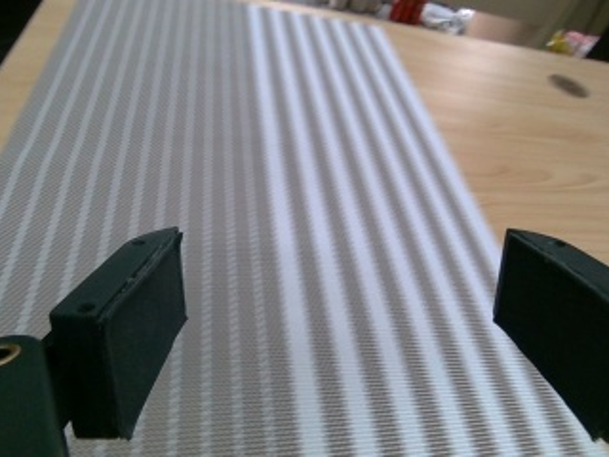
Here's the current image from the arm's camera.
(1) What is the distance between the camera and the surface at (280, 46)? Tell me briefly.
Solution: Maybe 15.0 inches.
(2) The mat at (282, 219) is how far from the camera? Tell me briefly.
Solution: Depth: 9.6 inches.
(3) What's the camera's distance to the surface at (238, 120)? Tell me briefly.
Solution: The surface at (238, 120) sits about 11.6 inches away.
(4) distance from camera to the surface at (337, 402)? Tell me briefly.
Solution: Around 7.2 inches.
(5) What distance is the surface at (280, 75) from the camera at? Tell me briefly.
Solution: That's 13.7 inches.
(6) Looking at this photo, what's the depth of the surface at (80, 157)? Tell me briefly.
Solution: 9.4 inches or so.
